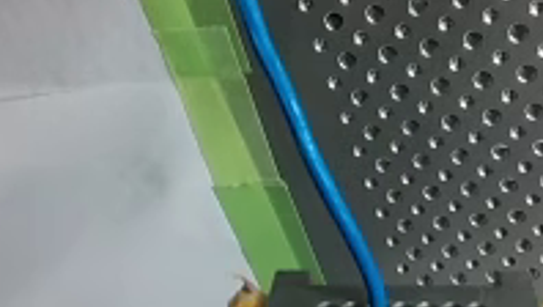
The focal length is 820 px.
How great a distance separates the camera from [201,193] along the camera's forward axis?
0.467 m

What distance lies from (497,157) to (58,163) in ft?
0.835

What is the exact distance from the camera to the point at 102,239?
0.523 m

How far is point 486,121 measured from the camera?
38.0 cm

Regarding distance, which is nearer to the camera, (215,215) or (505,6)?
(505,6)

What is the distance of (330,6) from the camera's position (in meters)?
0.371

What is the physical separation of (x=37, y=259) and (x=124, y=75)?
0.597ft

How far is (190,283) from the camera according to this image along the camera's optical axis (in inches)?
20.49

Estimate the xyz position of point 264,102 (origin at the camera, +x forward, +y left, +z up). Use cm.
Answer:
(41.5, 0.3, 2.5)

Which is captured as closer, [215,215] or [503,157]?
[503,157]

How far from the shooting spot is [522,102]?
1.202ft

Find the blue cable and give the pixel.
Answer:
[281, 86]

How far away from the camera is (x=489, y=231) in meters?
0.416

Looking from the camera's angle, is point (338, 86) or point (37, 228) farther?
point (37, 228)

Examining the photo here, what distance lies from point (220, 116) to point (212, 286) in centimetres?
13.3

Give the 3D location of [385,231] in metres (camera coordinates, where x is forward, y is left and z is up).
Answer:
(0.439, -0.061, -0.042)

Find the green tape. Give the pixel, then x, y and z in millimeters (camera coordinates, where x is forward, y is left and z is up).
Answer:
(198, 58), at (413, 34, 45)

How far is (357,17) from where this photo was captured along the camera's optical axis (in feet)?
1.213

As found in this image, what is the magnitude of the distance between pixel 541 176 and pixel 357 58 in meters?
0.105
